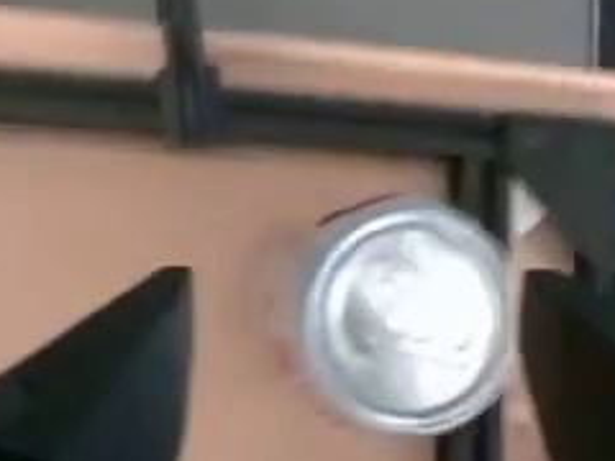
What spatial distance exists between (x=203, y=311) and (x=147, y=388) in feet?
0.78

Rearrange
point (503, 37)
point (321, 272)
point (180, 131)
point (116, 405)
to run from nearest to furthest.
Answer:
point (116, 405), point (321, 272), point (180, 131), point (503, 37)

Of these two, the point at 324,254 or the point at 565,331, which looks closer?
the point at 565,331

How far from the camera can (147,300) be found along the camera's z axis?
93mm

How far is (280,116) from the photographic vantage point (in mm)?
324

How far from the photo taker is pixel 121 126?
317 millimetres

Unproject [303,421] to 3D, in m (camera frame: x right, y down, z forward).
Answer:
(-0.002, 0.071, 0.319)

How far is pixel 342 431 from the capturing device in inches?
12.63

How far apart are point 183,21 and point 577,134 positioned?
0.523 feet

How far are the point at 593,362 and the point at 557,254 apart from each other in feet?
0.83

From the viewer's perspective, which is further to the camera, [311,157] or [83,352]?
[311,157]

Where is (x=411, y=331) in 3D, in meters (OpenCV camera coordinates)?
(0.029, 0.029, 0.244)

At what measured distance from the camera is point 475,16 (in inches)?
43.49

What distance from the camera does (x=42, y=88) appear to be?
312mm

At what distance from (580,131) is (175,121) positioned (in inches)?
6.23

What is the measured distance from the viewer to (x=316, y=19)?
106.6 cm

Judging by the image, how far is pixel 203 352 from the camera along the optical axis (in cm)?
31.7

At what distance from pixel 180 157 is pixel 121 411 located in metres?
0.26

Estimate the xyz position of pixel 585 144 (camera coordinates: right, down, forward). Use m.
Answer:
(0.109, -0.034, 0.330)

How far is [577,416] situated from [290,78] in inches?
10.07

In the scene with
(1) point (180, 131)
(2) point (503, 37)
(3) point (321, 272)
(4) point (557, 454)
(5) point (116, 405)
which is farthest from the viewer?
(2) point (503, 37)

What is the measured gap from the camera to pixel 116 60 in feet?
1.05

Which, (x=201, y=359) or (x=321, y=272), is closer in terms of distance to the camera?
(x=321, y=272)
